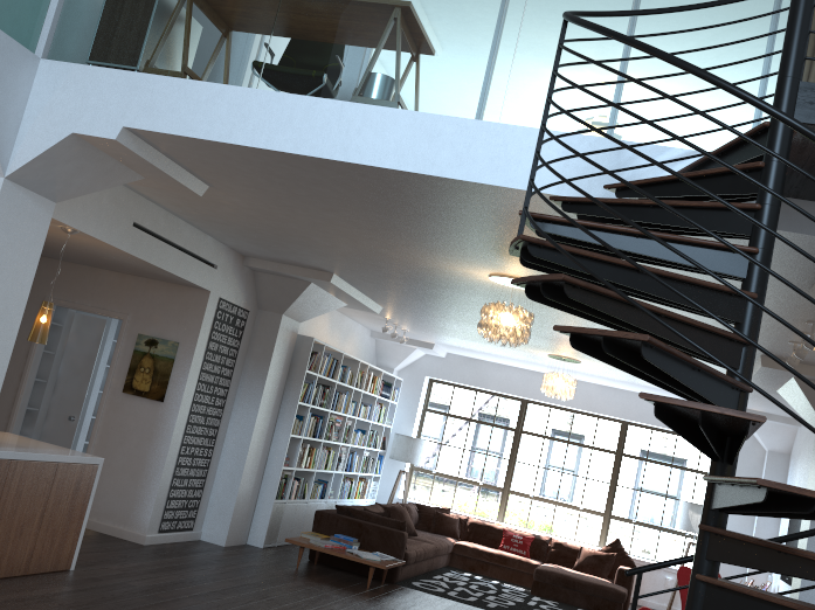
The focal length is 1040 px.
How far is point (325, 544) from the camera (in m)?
10.835
